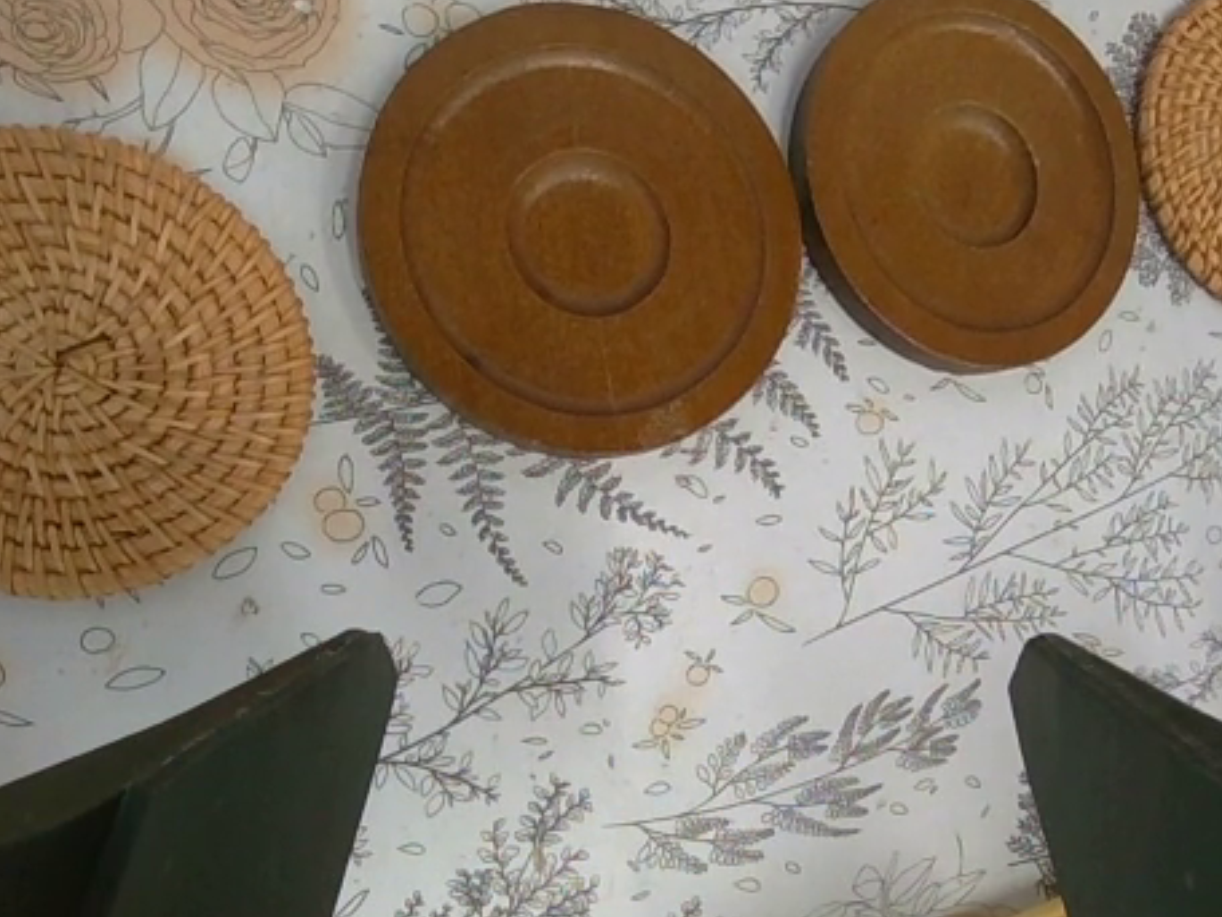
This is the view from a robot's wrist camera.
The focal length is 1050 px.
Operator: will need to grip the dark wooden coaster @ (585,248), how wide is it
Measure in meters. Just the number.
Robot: 0.11
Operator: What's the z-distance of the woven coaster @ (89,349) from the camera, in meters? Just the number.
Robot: 0.22
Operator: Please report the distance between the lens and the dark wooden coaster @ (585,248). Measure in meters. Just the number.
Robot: 0.25
